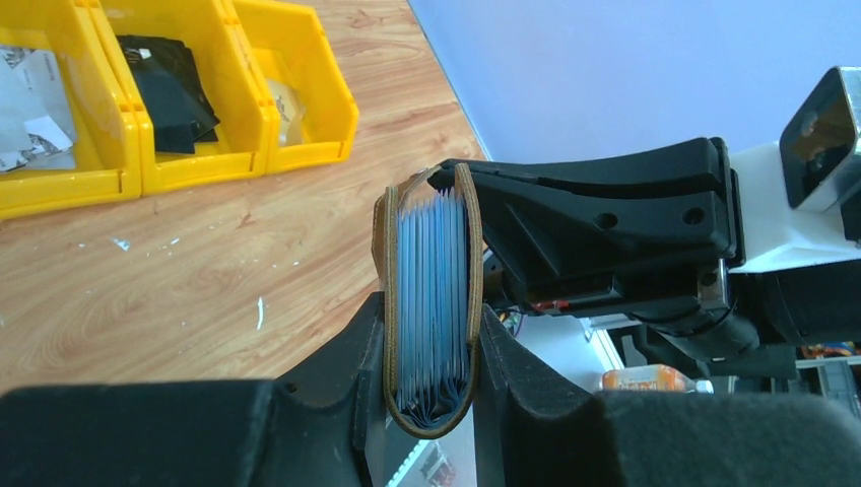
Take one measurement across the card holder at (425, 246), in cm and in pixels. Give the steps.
Real size ≈ 2.6 cm
Edges: (384, 306), (481, 298)
Size in the image = sqrt((481 - 384)^2 + (306 - 298)^2) = 97 px
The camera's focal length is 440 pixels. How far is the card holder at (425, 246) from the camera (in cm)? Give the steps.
Distance from the camera = focal length * real size / size in the image = 440 * 2.6 / 97 = 11.8 cm
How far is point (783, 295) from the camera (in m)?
0.208
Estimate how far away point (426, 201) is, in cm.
12.7
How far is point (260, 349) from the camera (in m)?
0.443
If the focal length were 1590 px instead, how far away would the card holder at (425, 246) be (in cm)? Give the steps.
Distance from the camera = focal length * real size / size in the image = 1590 * 2.6 / 97 = 42.6 cm
